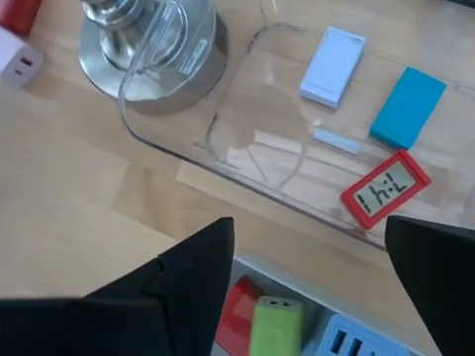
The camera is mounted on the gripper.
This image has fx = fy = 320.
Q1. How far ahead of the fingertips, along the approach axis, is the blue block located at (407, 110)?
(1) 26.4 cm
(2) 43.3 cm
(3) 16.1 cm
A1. 3

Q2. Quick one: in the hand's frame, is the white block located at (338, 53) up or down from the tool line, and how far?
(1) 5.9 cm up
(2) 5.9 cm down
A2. 1

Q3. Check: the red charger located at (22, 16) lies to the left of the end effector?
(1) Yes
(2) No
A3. 1

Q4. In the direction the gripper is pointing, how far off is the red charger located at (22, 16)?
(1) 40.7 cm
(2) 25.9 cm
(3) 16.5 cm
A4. 2

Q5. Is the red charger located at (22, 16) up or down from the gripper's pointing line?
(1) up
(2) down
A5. 1

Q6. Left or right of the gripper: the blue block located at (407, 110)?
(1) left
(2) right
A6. 2

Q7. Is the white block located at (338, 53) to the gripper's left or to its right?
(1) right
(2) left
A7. 1

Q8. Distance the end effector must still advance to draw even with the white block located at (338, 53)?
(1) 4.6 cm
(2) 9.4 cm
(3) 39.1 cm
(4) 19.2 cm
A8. 4

